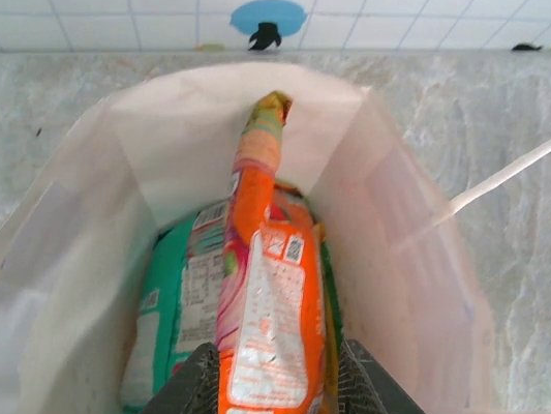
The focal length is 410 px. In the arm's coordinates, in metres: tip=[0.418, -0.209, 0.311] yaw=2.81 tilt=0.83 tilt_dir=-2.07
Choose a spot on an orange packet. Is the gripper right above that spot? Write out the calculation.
Orange packet: at (270, 314)
Where the gripper would land: (242, 362)
Gap right in the image ≈ 0.014 m
Gap up in the image ≈ 0.023 m
Image right, in the arm's axes = (cos(yaw), sin(yaw)) = (cos(2.81), sin(2.81)) = (-0.946, 0.326)
Image up, in the arm's axes = (-sin(yaw), cos(yaw)) = (-0.326, -0.946)
Move = gap right × image right + gap up × image up = 0.014 × (-0.946, 0.326) + 0.023 × (-0.326, -0.946) = (-0.021, -0.017) m
Goal = tip + move = (0.418, -0.209) + (-0.021, -0.017) = (0.397, -0.226) m
Distance to move = √((-0.021)² + (-0.017)²) = 0.027 m
Lined up (within 0.02 m)? 0.027 ≥ 0.02, so no
